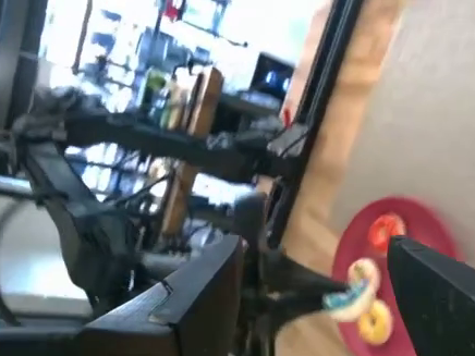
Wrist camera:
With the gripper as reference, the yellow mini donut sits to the right.
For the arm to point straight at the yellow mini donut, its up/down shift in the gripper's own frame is 22.5 cm down.
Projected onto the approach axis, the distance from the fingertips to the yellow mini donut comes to 23.6 cm.
